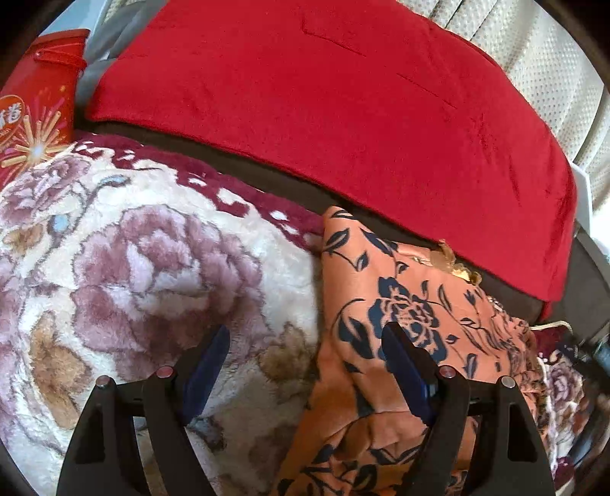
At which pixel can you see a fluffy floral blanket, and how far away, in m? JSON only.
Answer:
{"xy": [133, 267], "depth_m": 0.117}

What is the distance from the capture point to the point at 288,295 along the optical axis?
168mm

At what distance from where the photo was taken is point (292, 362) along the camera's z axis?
137mm

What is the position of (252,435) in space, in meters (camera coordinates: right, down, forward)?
(-0.027, 0.092, 0.096)

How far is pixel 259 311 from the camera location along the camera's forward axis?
14.8 cm

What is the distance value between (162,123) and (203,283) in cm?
27.5

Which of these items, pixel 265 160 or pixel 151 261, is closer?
pixel 151 261

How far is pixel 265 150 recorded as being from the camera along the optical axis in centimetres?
27.5

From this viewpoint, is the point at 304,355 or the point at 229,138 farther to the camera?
the point at 229,138

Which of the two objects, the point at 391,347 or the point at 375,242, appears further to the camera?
the point at 375,242

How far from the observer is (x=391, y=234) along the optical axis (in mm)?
311

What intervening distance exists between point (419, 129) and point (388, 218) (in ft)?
0.500

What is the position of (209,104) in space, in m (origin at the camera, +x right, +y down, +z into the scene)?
(-0.131, -0.216, 0.252)

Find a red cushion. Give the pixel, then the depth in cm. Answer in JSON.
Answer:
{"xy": [343, 107], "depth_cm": 26.9}

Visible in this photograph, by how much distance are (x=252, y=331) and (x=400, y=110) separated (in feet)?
1.136

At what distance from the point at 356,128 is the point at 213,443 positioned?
0.352 meters

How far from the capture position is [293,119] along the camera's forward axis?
269 millimetres

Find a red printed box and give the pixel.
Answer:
(34, 114)

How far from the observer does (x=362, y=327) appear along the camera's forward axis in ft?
0.432

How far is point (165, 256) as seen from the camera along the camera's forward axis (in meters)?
0.135
